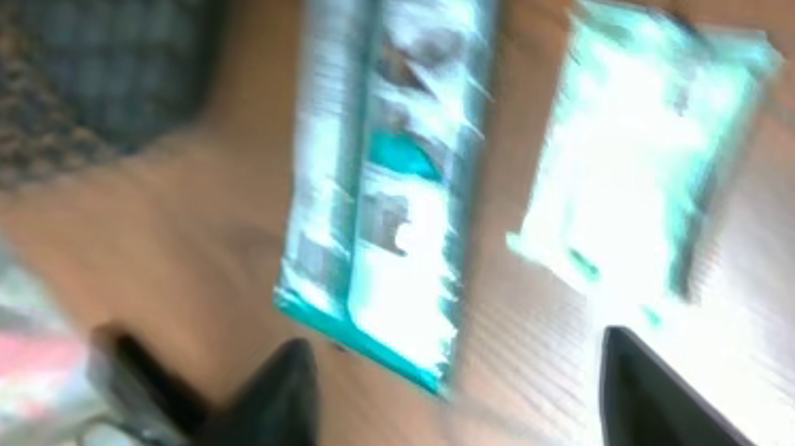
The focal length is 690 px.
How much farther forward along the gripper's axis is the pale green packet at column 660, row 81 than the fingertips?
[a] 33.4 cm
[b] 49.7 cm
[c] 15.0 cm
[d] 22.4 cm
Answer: d
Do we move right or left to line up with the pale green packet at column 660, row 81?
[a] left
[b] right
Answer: b
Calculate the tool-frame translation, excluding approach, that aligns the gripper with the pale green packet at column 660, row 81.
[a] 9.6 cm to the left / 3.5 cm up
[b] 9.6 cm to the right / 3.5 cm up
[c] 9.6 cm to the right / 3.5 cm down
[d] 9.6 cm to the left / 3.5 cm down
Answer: c
